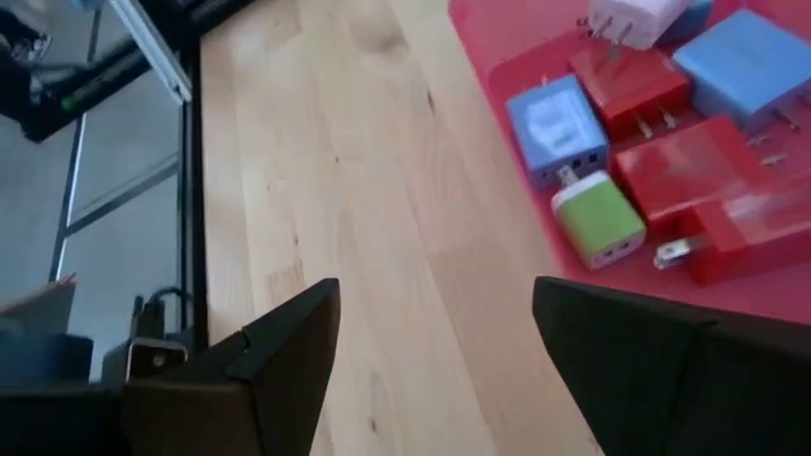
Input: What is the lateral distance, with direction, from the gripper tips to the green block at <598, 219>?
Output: 9 centimetres right
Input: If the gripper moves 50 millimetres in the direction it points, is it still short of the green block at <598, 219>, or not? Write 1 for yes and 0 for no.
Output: 1
